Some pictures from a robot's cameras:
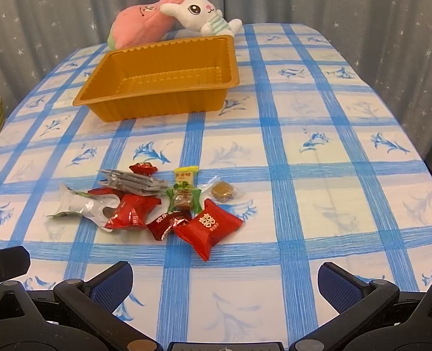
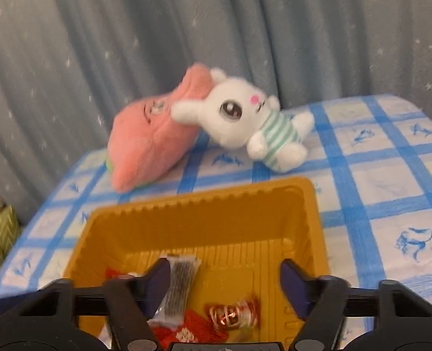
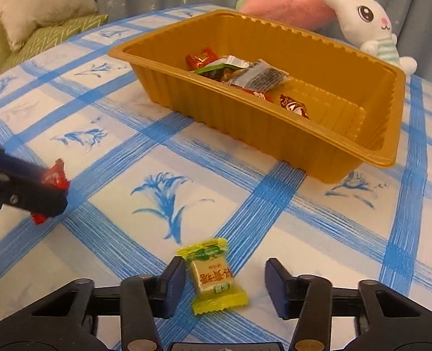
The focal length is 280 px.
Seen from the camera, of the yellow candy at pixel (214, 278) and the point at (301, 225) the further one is the point at (301, 225).
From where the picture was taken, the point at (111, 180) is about 21.5cm away.
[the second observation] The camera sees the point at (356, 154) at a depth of 39.0cm.
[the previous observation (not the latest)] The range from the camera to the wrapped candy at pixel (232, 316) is 23.8cm.
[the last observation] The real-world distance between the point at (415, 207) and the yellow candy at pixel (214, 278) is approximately 19.9cm.
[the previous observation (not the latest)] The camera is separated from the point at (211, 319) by 24.1cm.
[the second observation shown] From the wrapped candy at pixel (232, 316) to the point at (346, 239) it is 14.7cm.
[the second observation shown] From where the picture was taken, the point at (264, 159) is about 38.8cm away.
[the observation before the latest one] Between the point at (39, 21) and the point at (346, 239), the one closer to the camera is the point at (346, 239).
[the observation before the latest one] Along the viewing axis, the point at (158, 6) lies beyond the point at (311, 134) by 10.9cm.
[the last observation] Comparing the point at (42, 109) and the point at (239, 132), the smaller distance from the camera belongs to the point at (239, 132).
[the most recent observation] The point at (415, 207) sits 21.6cm from the camera.
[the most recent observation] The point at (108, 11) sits 98.1cm from the camera.
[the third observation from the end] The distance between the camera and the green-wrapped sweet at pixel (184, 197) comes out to 31.8cm.
